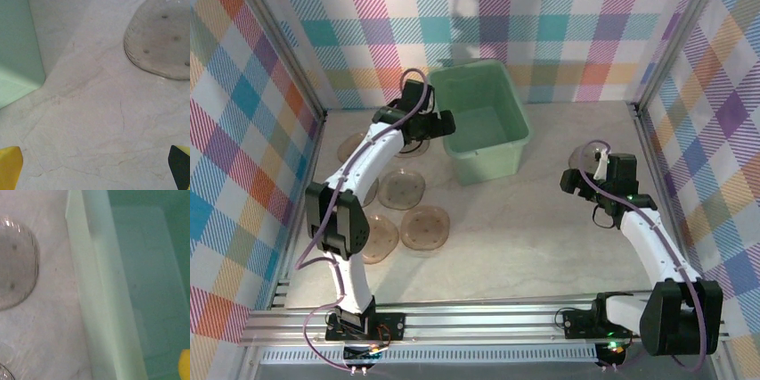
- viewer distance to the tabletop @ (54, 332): 27.4 cm
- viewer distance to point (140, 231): 36.1 cm
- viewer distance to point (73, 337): 28.0 cm
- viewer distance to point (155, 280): 34.5 cm
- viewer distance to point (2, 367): 24.2 cm
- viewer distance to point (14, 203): 30.2 cm
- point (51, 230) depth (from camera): 31.0 cm
